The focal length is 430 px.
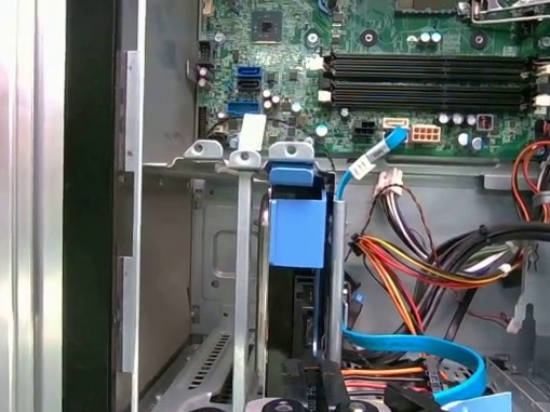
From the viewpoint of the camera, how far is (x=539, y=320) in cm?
25.7

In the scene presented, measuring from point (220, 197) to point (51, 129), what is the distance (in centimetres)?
15.2

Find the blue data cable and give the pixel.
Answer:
[424,349]

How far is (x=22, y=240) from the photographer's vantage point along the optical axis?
0.354m

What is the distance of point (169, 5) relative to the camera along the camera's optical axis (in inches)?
10.24

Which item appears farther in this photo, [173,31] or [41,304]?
[41,304]

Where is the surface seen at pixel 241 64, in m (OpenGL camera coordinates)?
(-0.024, 0.103, -0.312)

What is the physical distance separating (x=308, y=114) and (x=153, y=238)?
140 millimetres

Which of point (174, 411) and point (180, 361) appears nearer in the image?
point (174, 411)

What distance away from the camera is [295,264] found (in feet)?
0.552

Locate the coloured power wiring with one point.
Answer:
(424, 262)

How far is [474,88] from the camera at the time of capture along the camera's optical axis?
11.50 inches

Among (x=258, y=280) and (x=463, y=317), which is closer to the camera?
(x=258, y=280)

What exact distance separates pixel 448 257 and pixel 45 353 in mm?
327

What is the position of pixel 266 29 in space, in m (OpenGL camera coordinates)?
(-0.006, 0.127, -0.310)

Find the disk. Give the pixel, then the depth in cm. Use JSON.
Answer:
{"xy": [296, 231], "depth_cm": 16.8}

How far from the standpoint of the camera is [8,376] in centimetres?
35.9

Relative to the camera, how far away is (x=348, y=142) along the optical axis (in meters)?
0.307

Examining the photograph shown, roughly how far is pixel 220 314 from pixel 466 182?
210 millimetres

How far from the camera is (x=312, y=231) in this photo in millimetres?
168
